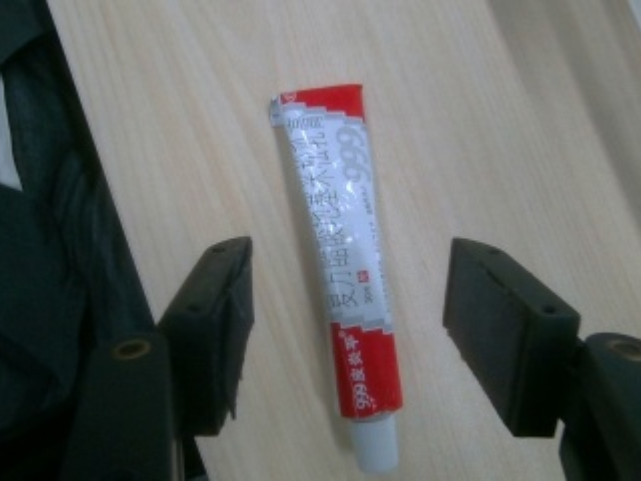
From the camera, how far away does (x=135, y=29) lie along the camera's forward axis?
152 millimetres

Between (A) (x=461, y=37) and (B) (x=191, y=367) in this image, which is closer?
(B) (x=191, y=367)

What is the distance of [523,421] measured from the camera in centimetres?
7.5

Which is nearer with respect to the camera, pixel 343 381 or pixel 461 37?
pixel 343 381

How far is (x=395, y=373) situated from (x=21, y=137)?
22.4 cm

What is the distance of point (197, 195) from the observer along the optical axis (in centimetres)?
14.9

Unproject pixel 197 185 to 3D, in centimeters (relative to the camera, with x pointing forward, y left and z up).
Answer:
(14.9, 4.3, 1.9)

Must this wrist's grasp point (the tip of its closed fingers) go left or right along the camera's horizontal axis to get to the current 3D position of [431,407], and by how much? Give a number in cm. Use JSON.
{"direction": "right", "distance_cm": 3.3}

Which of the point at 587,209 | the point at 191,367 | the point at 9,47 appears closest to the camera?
the point at 191,367

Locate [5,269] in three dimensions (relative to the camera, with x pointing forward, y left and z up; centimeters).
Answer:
(21.4, 15.9, -1.5)

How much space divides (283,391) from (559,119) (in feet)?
0.48

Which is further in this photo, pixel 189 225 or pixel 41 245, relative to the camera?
pixel 41 245

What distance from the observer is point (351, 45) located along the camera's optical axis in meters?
0.16

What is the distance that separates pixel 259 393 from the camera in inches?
5.70

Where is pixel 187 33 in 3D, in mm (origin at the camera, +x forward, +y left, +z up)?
(155, 48, 75)

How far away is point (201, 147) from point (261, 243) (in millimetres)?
40

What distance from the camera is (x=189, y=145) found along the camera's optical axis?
0.15 m

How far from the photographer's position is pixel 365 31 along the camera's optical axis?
0.537 ft

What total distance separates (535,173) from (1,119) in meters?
0.26

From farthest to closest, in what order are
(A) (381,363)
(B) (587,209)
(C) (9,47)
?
1. (C) (9,47)
2. (B) (587,209)
3. (A) (381,363)

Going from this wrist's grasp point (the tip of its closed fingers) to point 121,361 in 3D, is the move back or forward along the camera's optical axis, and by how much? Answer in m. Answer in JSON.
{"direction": "back", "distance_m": 0.048}

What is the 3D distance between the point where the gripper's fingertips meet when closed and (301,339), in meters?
0.05

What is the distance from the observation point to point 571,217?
0.545 feet

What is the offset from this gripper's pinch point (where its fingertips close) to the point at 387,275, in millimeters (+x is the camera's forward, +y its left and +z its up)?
(42, -18, -6)

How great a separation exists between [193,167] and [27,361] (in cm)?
14.8

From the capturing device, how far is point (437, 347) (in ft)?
0.51

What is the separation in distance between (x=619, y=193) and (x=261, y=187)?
0.450 ft
